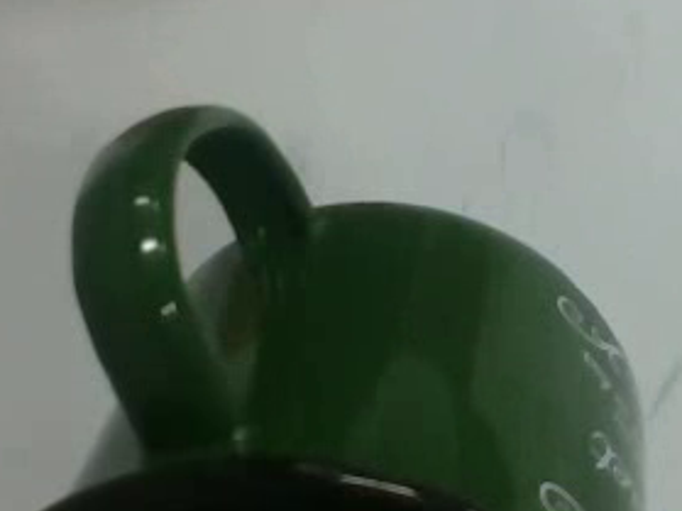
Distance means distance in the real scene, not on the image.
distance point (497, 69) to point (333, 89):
0.04 metres
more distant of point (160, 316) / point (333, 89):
Point (333, 89)
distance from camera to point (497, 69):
0.34 metres
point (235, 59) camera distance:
0.36 metres
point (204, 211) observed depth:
0.35 metres
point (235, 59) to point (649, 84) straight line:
0.10 metres
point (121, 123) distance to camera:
0.36 metres
